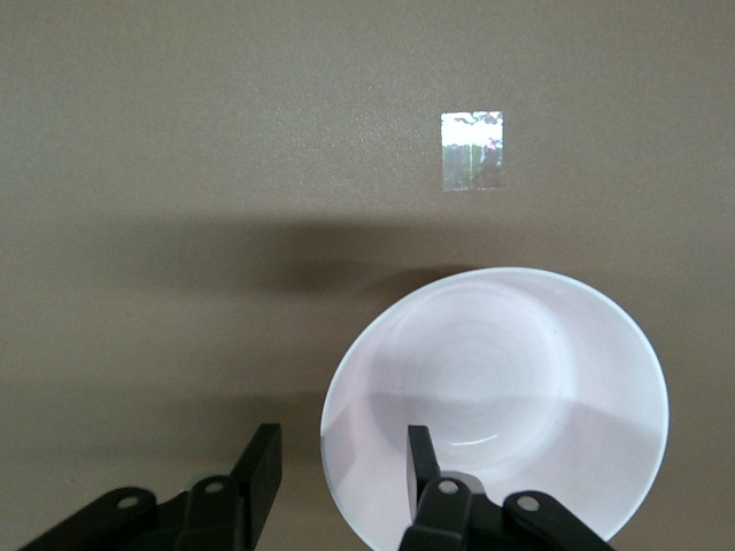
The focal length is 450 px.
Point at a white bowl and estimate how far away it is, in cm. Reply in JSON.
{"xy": [534, 383], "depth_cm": 19.4}
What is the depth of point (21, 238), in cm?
17.7
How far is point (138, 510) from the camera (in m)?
0.105
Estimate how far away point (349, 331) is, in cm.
19.0
